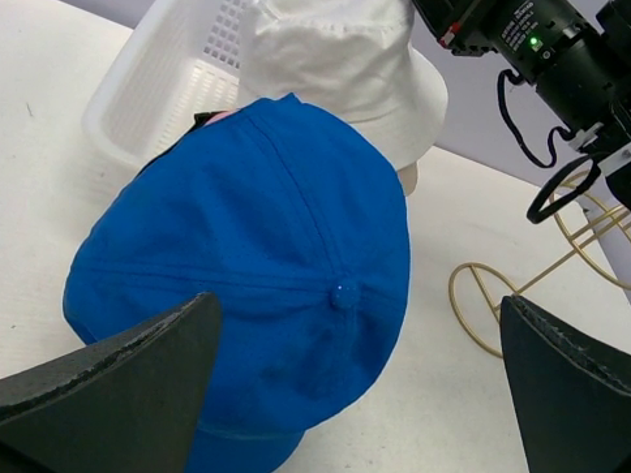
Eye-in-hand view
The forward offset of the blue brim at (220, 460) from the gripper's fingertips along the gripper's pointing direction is 1.9 cm.
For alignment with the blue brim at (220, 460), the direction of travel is left.
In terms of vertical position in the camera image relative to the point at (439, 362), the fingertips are further up.
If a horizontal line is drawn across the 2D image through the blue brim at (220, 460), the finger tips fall above it.
